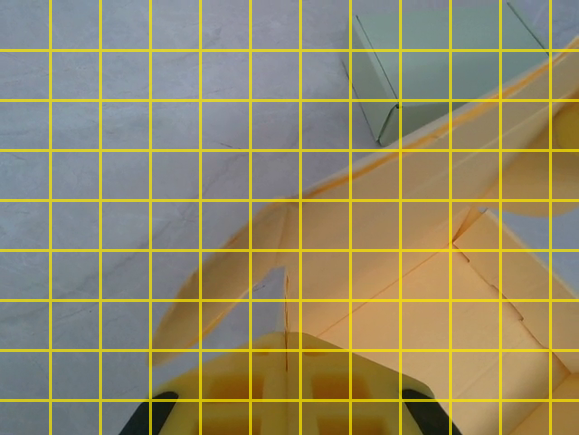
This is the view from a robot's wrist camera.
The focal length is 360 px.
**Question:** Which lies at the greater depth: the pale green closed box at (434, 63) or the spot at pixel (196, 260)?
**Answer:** the pale green closed box at (434, 63)

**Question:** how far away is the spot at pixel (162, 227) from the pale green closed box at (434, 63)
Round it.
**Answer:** roughly 9 in

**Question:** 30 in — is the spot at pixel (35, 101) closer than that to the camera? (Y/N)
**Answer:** Y

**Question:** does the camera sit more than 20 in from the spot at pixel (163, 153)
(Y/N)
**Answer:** N

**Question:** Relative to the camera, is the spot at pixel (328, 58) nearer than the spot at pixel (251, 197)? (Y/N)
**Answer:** N

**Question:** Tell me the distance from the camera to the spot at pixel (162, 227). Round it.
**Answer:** roughly 9 in

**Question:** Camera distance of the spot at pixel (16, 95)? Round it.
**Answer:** roughly 11 in

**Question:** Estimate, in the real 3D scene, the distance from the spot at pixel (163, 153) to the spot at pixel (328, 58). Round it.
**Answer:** roughly 7 in

